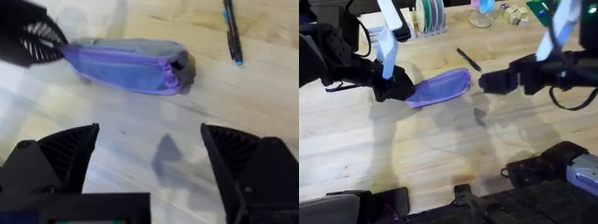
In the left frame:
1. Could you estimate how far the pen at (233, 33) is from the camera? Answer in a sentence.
I'd estimate 351 mm.
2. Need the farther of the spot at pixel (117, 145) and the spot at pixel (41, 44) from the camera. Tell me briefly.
The spot at pixel (117, 145), by depth.
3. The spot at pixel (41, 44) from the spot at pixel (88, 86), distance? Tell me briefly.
119 mm or so.
